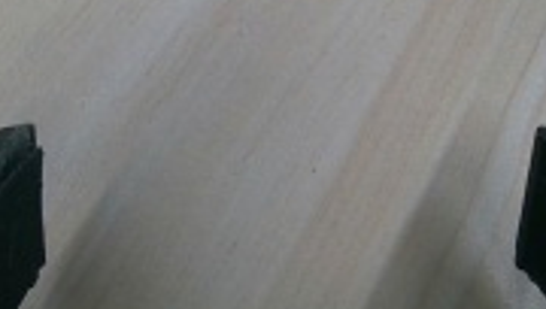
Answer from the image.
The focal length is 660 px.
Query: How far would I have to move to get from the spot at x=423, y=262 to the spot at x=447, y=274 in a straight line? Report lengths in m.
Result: 0.004
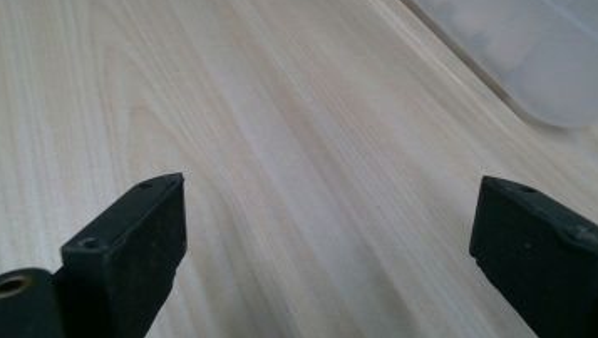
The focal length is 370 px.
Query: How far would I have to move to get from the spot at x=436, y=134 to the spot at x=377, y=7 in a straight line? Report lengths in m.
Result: 0.090
